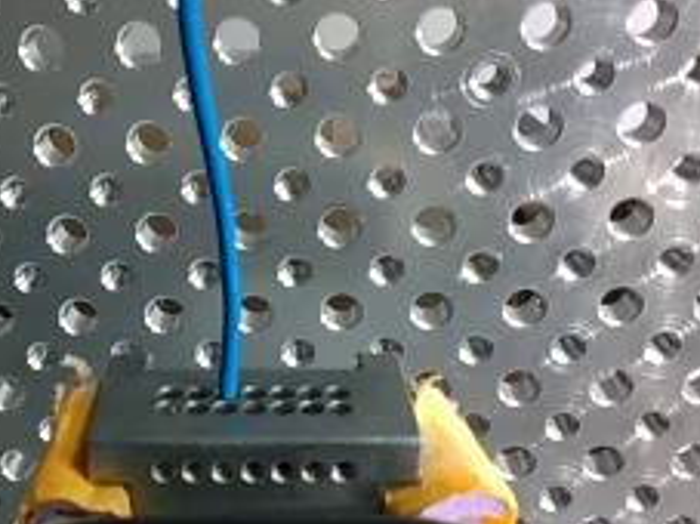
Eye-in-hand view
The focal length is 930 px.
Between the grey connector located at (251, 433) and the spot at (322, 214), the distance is 9.6 cm.
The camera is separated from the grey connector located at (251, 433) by 11.1 cm.
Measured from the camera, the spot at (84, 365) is 21.1 cm away.
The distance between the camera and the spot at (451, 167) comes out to 19.9 cm.
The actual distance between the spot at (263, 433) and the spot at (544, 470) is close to 13.3 cm.
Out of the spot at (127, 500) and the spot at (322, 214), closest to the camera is the spot at (127, 500).
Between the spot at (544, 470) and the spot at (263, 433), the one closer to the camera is the spot at (263, 433).
